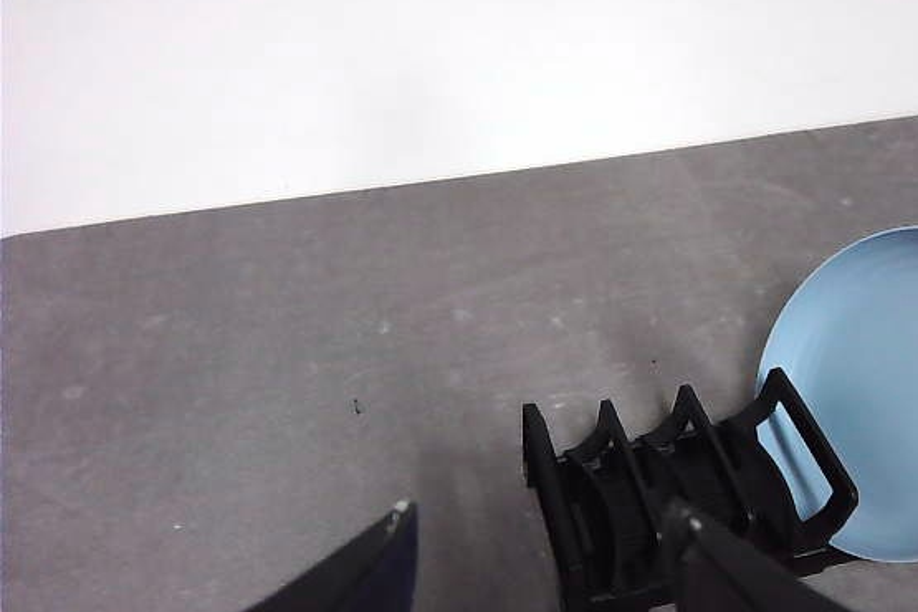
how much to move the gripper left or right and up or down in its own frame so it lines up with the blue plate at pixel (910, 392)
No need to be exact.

229 mm to the right, then 103 mm down

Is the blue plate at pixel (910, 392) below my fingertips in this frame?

no

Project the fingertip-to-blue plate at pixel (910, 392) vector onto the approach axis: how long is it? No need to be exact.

321 mm

